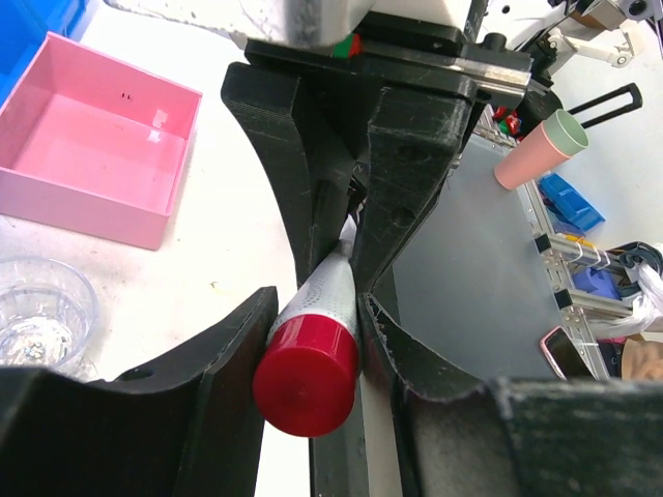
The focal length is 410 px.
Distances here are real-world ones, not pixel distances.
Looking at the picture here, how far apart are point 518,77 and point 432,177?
3.2 centimetres

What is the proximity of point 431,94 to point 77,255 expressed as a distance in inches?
15.11

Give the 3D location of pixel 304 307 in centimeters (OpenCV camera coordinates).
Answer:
(-0.8, 1.6, 12.3)

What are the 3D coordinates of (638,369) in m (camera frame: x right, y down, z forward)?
(0.690, 0.258, 0.897)

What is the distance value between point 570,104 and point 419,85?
2777 millimetres

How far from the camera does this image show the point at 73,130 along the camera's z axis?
1.407ft

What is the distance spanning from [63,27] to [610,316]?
99.7cm

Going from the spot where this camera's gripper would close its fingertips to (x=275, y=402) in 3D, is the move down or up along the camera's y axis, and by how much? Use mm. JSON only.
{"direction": "down", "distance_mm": 22}

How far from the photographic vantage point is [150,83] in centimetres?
43.0

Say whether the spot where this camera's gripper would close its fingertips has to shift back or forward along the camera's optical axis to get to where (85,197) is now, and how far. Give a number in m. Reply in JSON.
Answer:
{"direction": "forward", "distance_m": 0.190}

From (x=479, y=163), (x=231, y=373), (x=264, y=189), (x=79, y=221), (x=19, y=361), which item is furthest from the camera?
(x=479, y=163)

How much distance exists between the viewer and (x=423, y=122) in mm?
99

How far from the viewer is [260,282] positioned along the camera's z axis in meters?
0.46

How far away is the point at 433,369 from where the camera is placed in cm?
7.8

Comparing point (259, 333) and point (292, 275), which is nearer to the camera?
point (259, 333)

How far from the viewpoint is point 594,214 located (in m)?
2.19

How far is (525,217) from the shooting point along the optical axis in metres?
0.83

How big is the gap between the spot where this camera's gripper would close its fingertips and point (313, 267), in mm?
22

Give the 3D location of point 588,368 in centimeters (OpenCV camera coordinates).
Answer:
(44.2, 19.6, 68.6)

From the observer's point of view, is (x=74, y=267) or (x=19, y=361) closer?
(x=19, y=361)

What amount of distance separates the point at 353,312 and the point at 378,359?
0.04 meters

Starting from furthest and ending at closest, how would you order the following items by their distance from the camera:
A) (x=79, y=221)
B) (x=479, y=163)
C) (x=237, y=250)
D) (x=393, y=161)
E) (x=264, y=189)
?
(x=479, y=163) > (x=264, y=189) > (x=237, y=250) > (x=79, y=221) > (x=393, y=161)

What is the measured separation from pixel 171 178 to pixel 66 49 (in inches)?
6.09

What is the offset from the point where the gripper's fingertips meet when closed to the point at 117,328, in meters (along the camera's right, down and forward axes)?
(-0.186, 0.051, 0.216)

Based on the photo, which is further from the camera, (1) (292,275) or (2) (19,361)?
(1) (292,275)

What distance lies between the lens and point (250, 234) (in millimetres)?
483

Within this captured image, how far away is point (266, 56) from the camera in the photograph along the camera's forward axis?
106 mm
